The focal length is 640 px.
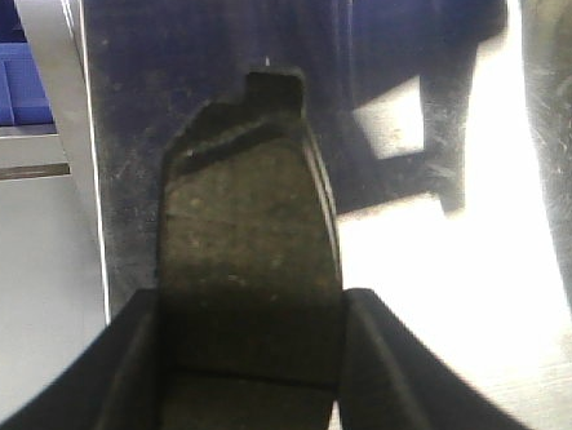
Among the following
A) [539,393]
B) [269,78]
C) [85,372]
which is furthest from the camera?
[539,393]

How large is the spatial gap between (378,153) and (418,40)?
0.341 feet

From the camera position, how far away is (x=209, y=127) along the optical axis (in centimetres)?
10.6

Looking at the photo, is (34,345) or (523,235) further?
(34,345)

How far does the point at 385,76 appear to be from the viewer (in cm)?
41.7

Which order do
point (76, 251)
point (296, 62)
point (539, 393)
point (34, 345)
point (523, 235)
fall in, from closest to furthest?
point (539, 393) < point (523, 235) < point (296, 62) < point (34, 345) < point (76, 251)

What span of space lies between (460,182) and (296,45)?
14.2 centimetres

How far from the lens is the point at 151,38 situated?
16.41 inches

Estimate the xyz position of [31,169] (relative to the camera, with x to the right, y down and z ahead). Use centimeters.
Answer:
(-42.2, -7.5, 104.0)

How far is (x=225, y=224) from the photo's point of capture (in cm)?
10.7

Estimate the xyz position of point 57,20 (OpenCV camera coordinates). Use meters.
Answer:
(-0.205, -0.175, 0.554)

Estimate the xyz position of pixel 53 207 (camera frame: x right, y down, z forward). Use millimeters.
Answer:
(-479, -16, 1297)

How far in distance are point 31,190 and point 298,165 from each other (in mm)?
1321

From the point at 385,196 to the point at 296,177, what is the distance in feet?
0.891

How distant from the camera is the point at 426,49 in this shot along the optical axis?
43.3 cm

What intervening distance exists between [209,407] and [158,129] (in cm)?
28.0

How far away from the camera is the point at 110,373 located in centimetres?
8.8

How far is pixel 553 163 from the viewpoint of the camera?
392 mm

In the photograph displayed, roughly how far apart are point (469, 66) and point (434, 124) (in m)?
0.060

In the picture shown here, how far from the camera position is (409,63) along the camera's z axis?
1.394 ft

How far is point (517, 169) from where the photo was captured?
0.387 m

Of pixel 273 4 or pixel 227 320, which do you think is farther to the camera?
pixel 273 4

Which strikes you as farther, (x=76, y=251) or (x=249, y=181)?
(x=76, y=251)
